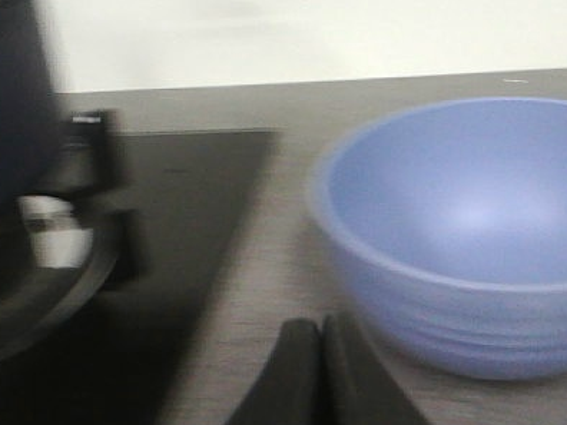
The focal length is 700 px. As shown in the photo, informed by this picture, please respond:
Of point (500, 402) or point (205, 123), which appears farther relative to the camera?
point (205, 123)

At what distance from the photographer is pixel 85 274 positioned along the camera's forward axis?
350 millimetres

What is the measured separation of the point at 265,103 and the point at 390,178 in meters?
0.24

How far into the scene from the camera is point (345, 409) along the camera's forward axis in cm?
8.5

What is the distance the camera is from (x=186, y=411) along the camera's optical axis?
28.3 cm

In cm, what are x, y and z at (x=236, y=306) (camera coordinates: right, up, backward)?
(-2.2, -4.4, -33.5)

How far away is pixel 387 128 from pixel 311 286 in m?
0.09

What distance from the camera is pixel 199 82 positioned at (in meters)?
0.59

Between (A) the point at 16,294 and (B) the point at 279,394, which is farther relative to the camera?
(A) the point at 16,294

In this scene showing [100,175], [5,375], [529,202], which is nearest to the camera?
[5,375]

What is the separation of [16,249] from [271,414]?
286mm

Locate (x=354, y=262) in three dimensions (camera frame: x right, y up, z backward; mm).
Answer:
(23, -17, -231)

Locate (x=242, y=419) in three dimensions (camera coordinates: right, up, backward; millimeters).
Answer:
(-5, -24, -84)

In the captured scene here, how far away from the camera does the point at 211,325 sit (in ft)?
1.07

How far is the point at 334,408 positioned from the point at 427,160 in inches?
10.10

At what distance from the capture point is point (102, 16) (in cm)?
57.3

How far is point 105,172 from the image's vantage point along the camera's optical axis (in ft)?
1.33

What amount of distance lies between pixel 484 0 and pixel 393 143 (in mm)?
278

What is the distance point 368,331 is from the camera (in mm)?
306

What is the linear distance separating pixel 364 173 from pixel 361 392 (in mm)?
230

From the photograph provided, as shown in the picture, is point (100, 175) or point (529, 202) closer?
point (529, 202)

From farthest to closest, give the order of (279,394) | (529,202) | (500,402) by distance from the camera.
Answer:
(529,202)
(500,402)
(279,394)

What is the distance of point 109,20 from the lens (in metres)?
0.57
